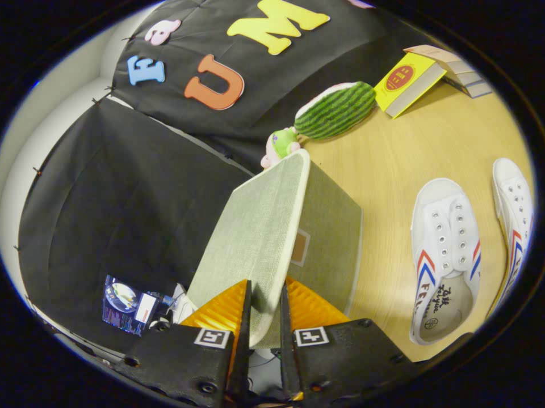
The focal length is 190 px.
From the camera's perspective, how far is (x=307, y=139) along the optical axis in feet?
2.254

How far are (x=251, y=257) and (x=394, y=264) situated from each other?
0.203m

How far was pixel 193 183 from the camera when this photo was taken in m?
1.065

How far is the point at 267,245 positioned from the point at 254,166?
1118mm

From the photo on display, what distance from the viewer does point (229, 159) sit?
47.84 inches

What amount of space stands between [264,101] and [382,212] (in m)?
0.782

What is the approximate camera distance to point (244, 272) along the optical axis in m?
0.167

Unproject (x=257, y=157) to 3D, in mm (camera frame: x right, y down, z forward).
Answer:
(-93, -336, 1141)

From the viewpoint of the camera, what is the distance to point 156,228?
0.983 metres

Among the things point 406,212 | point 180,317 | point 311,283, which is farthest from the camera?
point 180,317

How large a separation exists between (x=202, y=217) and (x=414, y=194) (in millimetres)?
1087

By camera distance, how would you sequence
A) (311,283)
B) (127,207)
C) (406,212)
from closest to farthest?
(311,283) < (406,212) < (127,207)

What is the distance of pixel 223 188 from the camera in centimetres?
113.9

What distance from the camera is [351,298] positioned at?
0.228 metres

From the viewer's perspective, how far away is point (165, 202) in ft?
3.286

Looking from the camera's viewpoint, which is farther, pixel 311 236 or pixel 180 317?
pixel 180 317

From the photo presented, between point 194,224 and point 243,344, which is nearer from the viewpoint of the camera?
point 243,344

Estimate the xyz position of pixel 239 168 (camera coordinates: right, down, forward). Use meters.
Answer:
(-0.215, -0.271, 1.181)

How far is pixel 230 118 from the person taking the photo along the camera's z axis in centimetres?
90.3

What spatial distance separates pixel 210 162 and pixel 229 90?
1.745 feet

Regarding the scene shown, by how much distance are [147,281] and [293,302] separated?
1295 millimetres

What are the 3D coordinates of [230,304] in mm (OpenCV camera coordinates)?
(-26, 72, 99)

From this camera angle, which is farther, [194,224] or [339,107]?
[194,224]
